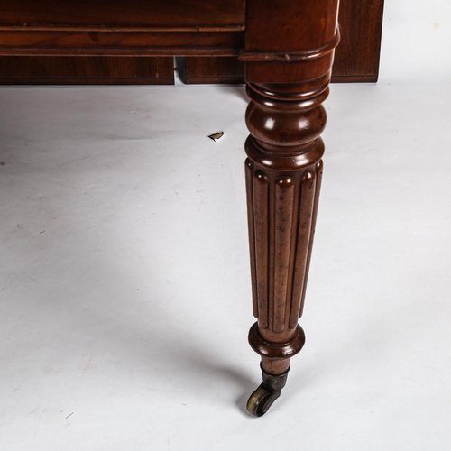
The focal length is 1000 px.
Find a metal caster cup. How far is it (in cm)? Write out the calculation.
Pixel: (266, 393)
Opposite edges: (251, 414), (289, 368)
Size in pixels = √((289 − 251)² + (414 − 368)²) = 60 px
True size ≈ 9.9 cm
Distance from the camera = focal length × true size ÷ size in pixels = 1000 × 9.9 ÷ 60 = 165.0 cm
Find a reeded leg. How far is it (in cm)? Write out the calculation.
Pixel: (280, 219)
Opposite edges: (262, 414), (289, 87)
Size in pixels = √((289 − 262)² + (414 − 87)²) = 328 px
True size ≈ 45.4 cm
Distance from the camera = focal length × true size ÷ size in pixels = 1000 × 45.4 ÷ 328 = 138.4 cm
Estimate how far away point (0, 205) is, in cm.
215.9
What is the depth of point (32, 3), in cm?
123.9
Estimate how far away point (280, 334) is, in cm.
157.3
